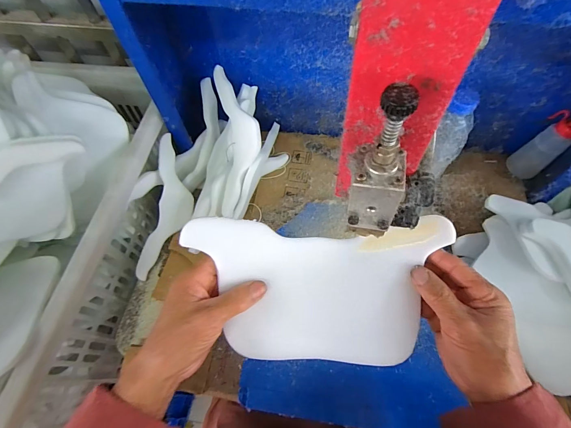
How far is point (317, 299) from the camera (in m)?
0.28
